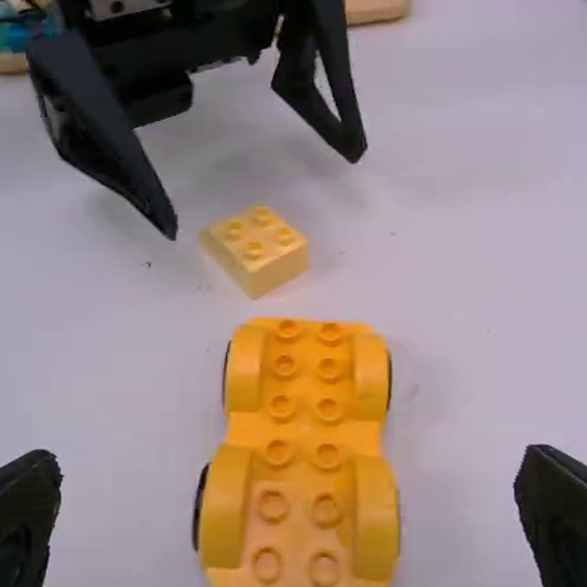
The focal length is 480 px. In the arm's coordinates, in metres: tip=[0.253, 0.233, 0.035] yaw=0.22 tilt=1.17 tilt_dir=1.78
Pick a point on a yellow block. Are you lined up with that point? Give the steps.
Yellow block: pixel (307, 519)
Spot straight below the gripper: (289, 546)
Offset right in the image ≈ 0.005 m
Offset up in the image ≈ 0.008 m
Image right, in the arm's axes = (cos(yaw), sin(yaw)) = (cos(0.22), sin(0.22)) = (0.976, 0.218)
Image up, in the arm's axes = (-sin(yaw), cos(yaw)) = (-0.218, 0.976)
Move = offset right × image right + offset up × image up = 0.005 × (0.976, 0.218) + 0.008 × (-0.218, 0.976) = (0.003, 0.009) m
New position = tip + move = (0.253, 0.233) + (0.003, 0.009) = (0.256, 0.242) m
Distance to move = √(0.003² + 0.009²) = 0.009 m
Lined up (within 0.02 m)? 0.009 < 0.02, so yes
